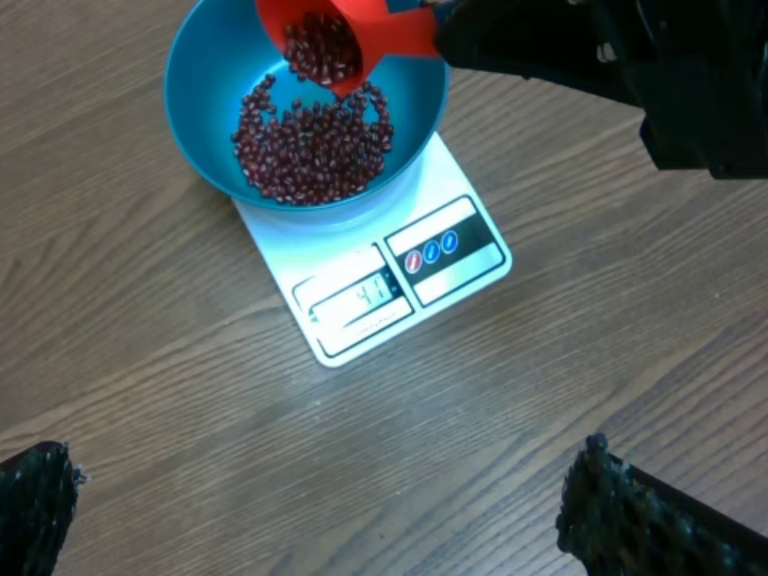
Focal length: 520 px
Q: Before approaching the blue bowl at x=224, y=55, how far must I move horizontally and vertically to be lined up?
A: left: 7 cm, up: 6 cm
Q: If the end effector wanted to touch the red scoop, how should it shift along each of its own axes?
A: right: 3 cm, up: 7 cm, forward: 16 cm
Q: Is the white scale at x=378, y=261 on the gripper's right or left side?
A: right
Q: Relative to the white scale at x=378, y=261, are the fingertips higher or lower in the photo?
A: lower
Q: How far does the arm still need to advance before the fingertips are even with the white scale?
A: 26 cm
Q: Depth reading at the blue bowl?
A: 35 cm
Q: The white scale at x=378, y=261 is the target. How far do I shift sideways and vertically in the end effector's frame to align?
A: right: 3 cm, down: 7 cm
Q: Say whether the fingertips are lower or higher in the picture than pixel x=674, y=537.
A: higher
